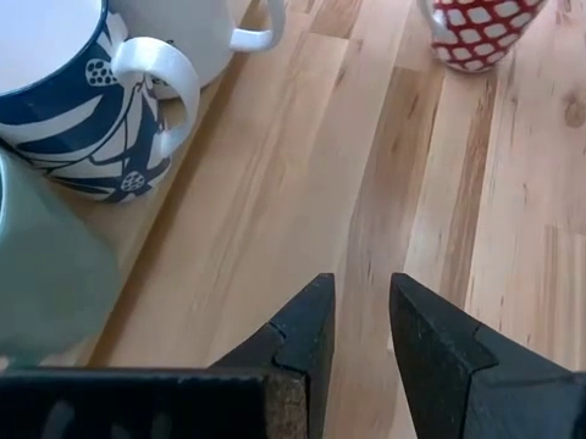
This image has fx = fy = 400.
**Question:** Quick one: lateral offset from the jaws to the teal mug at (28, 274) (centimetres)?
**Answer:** 12.4 centimeters to the left

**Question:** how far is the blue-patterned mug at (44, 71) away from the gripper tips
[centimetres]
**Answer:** 14.6 centimeters

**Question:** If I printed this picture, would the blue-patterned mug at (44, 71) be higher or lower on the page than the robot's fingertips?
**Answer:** higher

